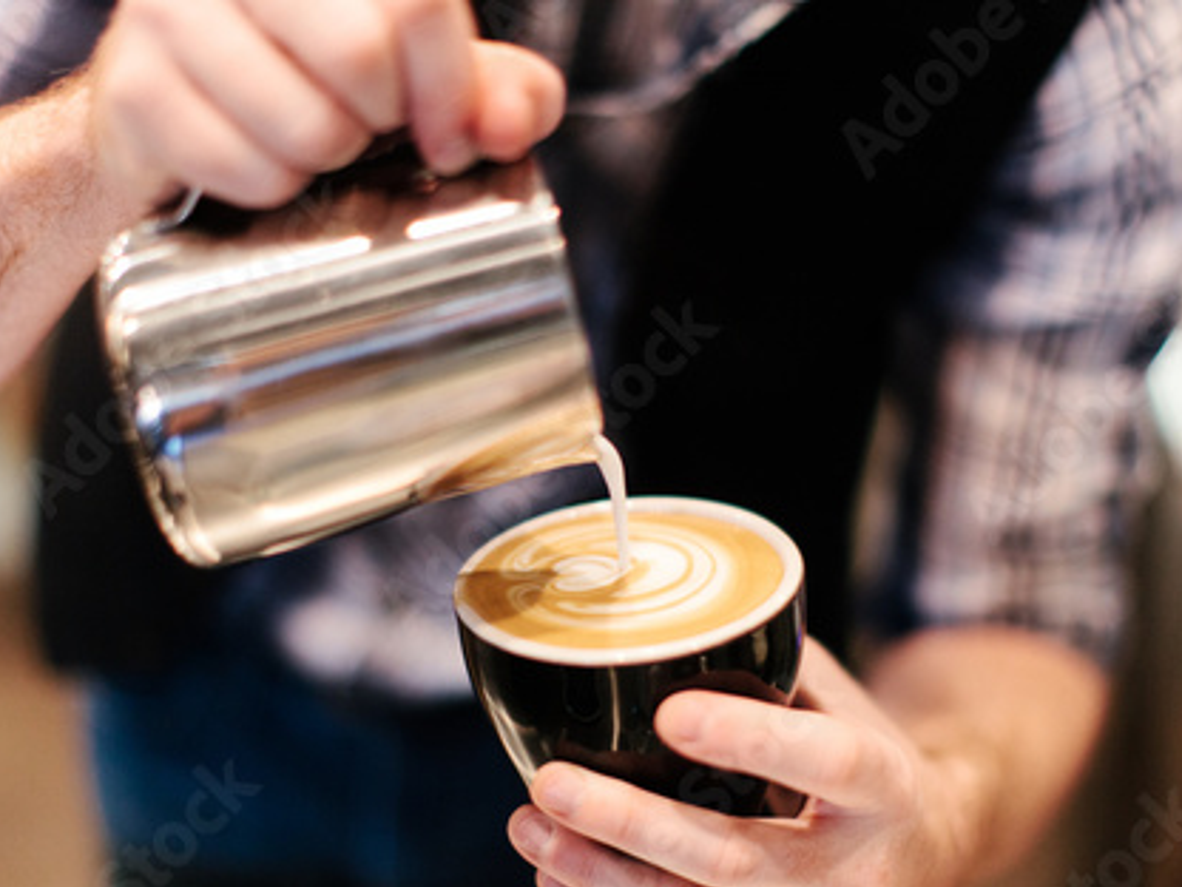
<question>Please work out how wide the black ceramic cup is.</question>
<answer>8.8 centimetres</answer>
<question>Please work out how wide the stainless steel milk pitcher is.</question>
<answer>7.6 centimetres</answer>
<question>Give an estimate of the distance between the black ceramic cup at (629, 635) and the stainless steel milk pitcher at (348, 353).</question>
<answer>10.8 centimetres</answer>
